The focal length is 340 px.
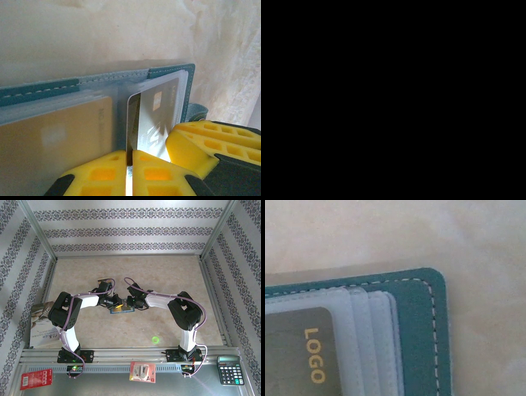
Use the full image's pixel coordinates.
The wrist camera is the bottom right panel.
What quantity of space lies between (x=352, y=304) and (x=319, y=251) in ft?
0.07

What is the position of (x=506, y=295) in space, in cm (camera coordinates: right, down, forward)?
(2.6, 0.0, 8.6)

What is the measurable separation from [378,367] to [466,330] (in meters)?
0.02

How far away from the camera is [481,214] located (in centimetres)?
8.7

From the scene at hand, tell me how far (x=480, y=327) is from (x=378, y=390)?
3.0 centimetres

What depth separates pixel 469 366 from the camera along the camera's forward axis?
0.09 metres

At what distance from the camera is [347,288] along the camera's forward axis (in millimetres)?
89

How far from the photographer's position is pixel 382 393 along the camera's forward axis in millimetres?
84

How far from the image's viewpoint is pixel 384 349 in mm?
83

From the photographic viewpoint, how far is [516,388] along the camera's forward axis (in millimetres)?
85

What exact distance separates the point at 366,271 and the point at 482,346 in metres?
0.04

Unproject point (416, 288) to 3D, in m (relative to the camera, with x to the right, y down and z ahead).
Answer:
(0.005, -0.002, 0.085)

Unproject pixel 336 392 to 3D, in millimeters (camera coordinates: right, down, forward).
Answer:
(-15, 25, 87)

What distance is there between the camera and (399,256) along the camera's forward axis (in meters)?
0.09

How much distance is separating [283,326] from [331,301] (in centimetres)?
1.6

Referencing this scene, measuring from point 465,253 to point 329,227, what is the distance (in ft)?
0.12

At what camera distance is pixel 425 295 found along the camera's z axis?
0.09 m

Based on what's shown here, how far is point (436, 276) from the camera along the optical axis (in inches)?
3.35
